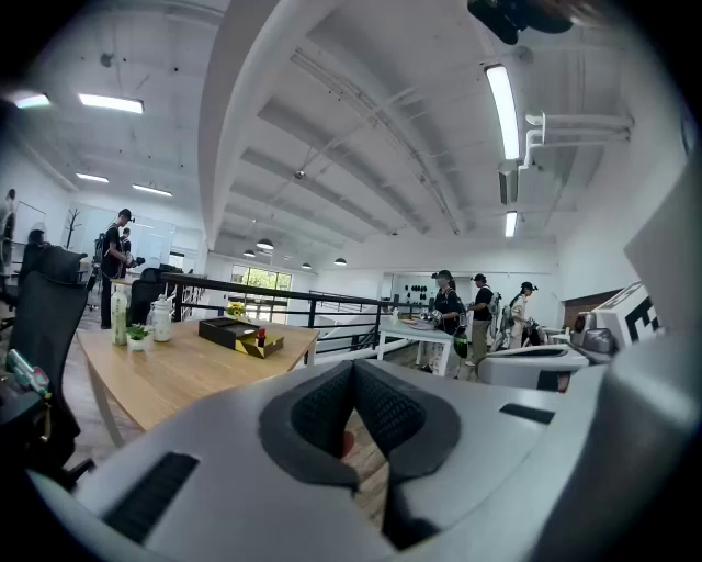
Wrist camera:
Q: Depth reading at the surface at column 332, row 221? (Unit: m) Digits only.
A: 5.79
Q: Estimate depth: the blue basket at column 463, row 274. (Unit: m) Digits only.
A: No blue basket in this image
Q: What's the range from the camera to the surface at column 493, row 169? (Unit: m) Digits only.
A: 2.15
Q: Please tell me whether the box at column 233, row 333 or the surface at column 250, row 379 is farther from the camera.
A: box at column 233, row 333
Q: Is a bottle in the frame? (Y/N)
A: Y
